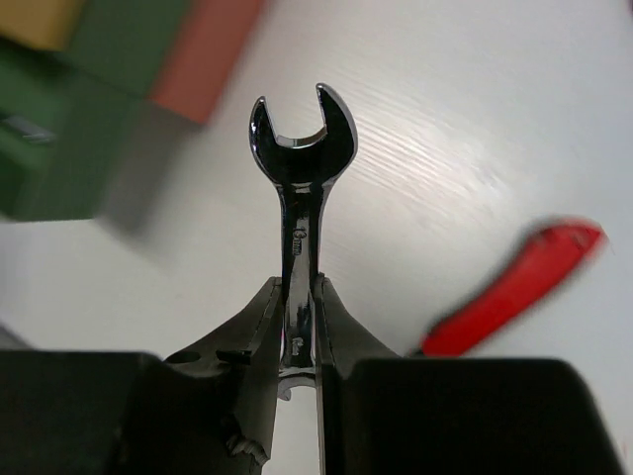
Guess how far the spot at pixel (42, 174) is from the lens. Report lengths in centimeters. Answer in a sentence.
Measured from the camera, the spot at pixel (42, 174) is 23.9 cm away.

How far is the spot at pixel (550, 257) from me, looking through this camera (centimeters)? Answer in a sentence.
Measured from the camera, the spot at pixel (550, 257) is 24.9 cm away.

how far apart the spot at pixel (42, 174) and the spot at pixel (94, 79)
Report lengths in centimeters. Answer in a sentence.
From the spot at pixel (42, 174) to the spot at pixel (94, 79) it is 6.8 cm.

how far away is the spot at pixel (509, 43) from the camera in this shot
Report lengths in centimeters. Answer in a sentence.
The spot at pixel (509, 43) has a depth from the camera of 27.0 cm.

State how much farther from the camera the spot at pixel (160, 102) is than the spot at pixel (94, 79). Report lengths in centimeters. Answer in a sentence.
Subtracting the depth of the spot at pixel (94, 79) from that of the spot at pixel (160, 102) gives 5.2 cm.

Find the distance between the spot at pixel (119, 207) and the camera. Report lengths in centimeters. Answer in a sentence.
The depth of the spot at pixel (119, 207) is 36.5 cm.

